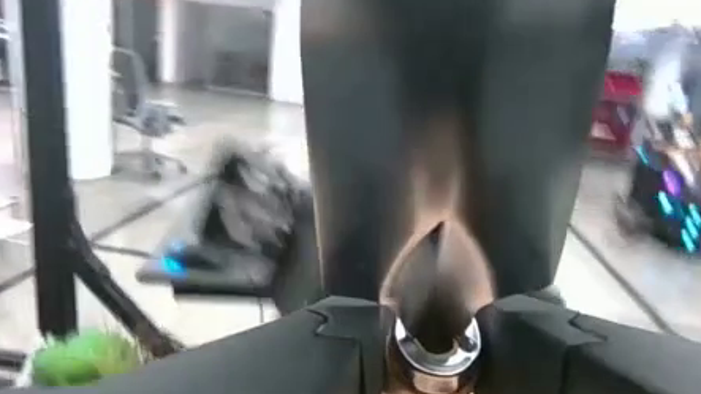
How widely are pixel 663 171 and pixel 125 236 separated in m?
4.729

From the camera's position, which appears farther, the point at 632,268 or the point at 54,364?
the point at 632,268

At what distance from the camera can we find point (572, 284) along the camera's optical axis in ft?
11.718

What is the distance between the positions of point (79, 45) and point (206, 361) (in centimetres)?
464.9

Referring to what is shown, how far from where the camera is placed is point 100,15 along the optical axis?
406.0 centimetres

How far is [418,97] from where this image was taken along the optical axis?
0.074 metres

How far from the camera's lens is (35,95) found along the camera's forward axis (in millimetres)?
574

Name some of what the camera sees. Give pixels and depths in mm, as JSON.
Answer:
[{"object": "metal collar", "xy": [435, 348], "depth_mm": 91}]

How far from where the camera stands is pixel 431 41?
0.071m

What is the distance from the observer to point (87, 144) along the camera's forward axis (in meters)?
4.268

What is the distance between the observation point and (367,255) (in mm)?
87

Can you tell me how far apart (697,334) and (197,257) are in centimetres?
325.3

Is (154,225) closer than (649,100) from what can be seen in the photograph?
Yes

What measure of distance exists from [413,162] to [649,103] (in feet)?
18.825

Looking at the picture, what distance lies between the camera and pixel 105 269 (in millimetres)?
643

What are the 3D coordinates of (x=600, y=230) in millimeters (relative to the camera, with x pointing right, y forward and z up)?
(2440, 4864, -325)

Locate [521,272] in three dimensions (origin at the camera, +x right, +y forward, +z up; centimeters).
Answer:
(2.9, 8.6, -1.3)
